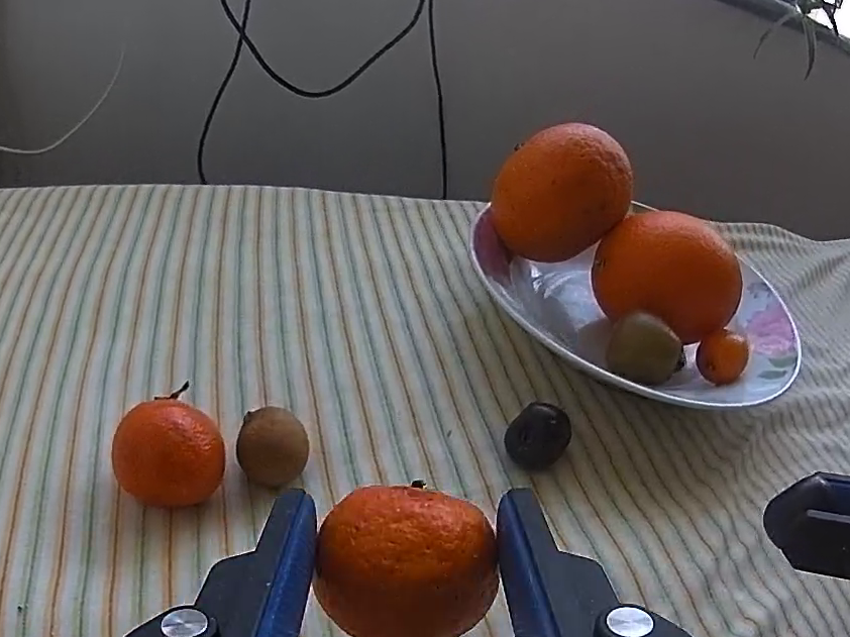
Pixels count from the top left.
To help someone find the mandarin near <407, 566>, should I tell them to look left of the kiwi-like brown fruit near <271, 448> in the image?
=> No.
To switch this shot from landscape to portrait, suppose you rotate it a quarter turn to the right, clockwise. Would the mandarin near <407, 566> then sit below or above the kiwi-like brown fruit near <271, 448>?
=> Below.
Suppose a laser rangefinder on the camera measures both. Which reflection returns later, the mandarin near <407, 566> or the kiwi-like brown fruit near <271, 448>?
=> The kiwi-like brown fruit.
